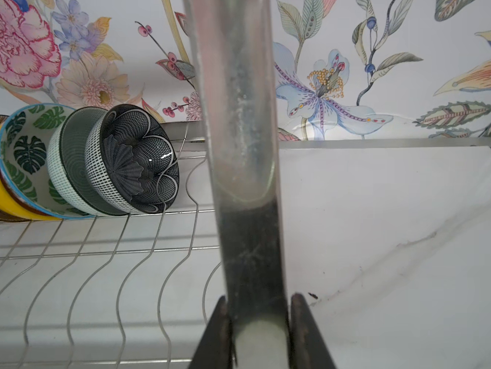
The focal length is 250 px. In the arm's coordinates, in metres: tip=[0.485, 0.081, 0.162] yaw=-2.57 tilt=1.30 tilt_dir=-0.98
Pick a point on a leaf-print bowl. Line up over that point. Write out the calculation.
Leaf-print bowl: pixel (28, 130)
Spot straight below the gripper: (260, 312)
Offset right in the image ≈ -0.229 m
Offset up in the image ≈ 0.167 m
Image right, in the arm's axes = (cos(yaw), sin(yaw)) = (cos(-2.57), sin(-2.57)) = (-0.841, -0.541)
Image up, in the arm's axes = (-sin(yaw), cos(yaw)) = (0.541, -0.841)
Move = offset right × image right + offset up × image up = -0.229 × (-0.841, -0.541) + 0.167 × (0.541, -0.841) = (0.283, -0.017) m
New position = tip + move = (0.485, 0.081) + (0.283, -0.017) = (0.768, 0.064) m
Length of the move = √(0.283² + (-0.017)²) = 0.284 m
Lined up already (within 0.02 m)? 0.284 ≥ 0.02, so no
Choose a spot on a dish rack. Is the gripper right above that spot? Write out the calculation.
Dish rack: pixel (50, 306)
Spot straight below the gripper: (260, 312)
Offset right in the image ≈ -0.218 m
Offset up in the image ≈ 0.060 m
Image right, in the arm's axes = (cos(yaw), sin(yaw)) = (cos(-2.57), sin(-2.57)) = (-0.841, -0.541)
Image up, in the arm's axes = (-sin(yaw), cos(yaw)) = (0.541, -0.841)
Move = offset right × image right + offset up × image up = -0.218 × (-0.841, -0.541) + 0.060 × (0.541, -0.841) = (0.216, 0.067) m
New position = tip + move = (0.485, 0.081) + (0.216, 0.067) = (0.701, 0.148) m
Length of the move = √(0.216² + 0.067²) = 0.226 m
Lined up (within 0.02 m)? 0.226 ≥ 0.02, so no
